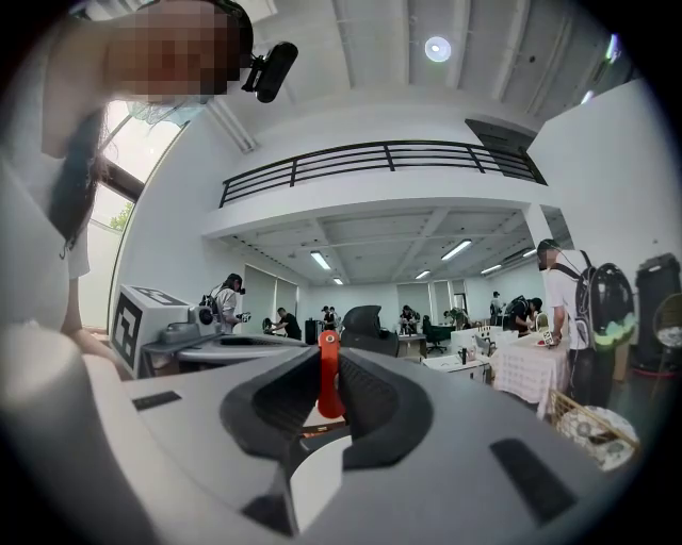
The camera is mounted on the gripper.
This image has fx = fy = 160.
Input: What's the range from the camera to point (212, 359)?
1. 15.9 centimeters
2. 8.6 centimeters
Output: 2. 8.6 centimeters
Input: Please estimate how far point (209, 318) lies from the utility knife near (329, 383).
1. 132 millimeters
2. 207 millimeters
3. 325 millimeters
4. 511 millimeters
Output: 1. 132 millimeters
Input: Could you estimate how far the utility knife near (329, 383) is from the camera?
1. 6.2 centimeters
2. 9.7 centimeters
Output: 2. 9.7 centimeters
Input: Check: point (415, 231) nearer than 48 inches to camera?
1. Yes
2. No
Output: 2. No
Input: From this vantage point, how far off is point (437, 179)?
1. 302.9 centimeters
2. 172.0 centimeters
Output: 2. 172.0 centimeters
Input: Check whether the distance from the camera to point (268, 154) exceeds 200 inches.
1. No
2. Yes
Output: 1. No
